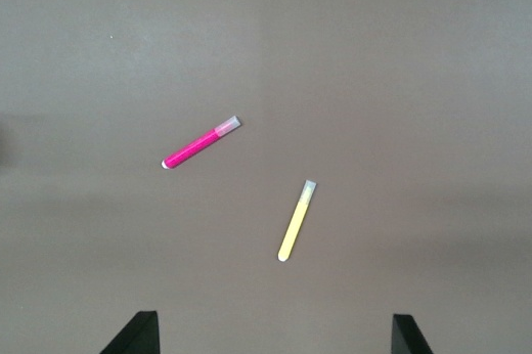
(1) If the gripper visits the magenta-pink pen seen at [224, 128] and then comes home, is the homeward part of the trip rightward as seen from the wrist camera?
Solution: yes
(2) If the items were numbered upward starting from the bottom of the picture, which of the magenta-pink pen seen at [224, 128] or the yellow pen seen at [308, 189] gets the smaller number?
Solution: the yellow pen
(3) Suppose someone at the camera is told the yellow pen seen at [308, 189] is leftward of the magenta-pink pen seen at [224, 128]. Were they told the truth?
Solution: no
